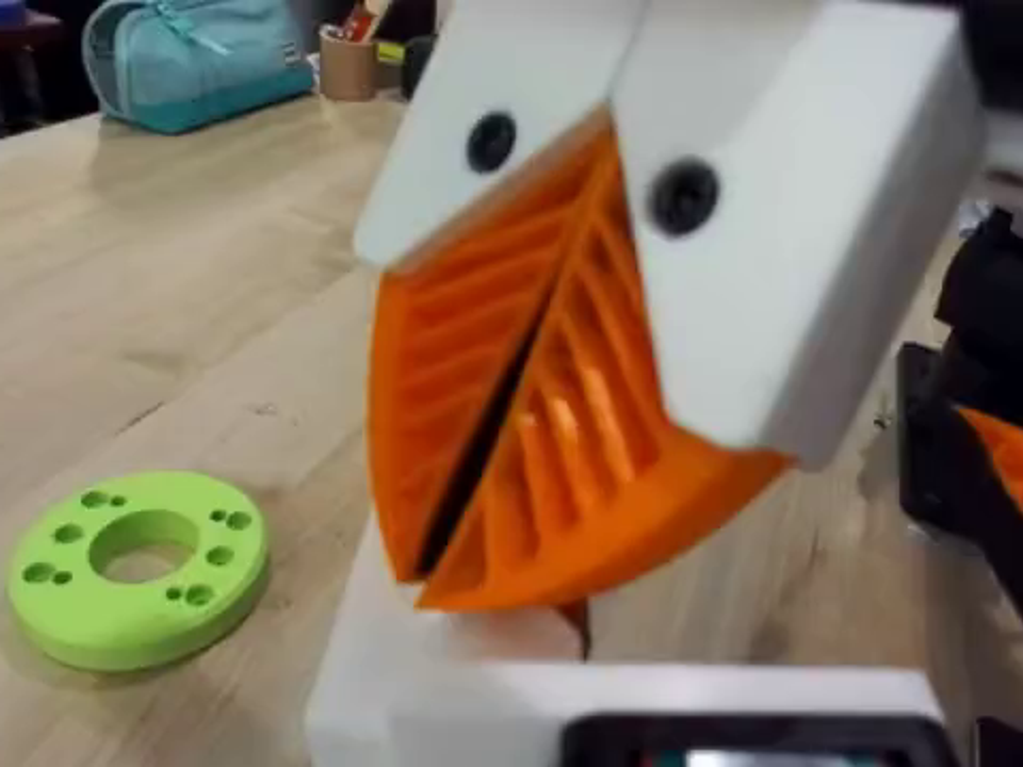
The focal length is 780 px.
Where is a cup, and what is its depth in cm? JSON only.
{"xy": [346, 62], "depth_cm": 80.4}
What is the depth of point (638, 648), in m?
0.331
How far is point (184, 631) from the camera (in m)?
0.279
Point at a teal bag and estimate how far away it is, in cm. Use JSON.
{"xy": [190, 54], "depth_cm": 66.4}
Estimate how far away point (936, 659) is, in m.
0.353
